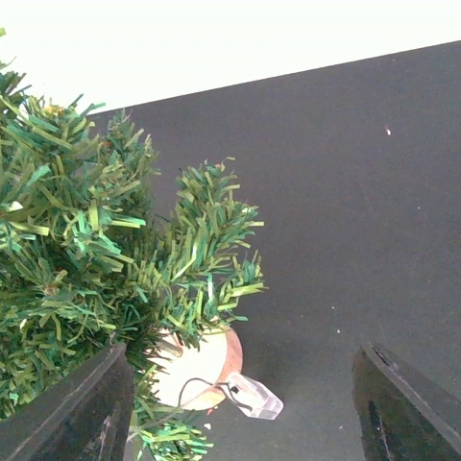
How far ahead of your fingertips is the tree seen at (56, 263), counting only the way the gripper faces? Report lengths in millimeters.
Around 50 millimeters forward.
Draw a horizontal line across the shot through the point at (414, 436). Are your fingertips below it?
No.
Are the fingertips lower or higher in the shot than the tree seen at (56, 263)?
The fingertips are lower in the shot.
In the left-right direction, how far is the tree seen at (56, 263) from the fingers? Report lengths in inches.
2.8 inches to the left.
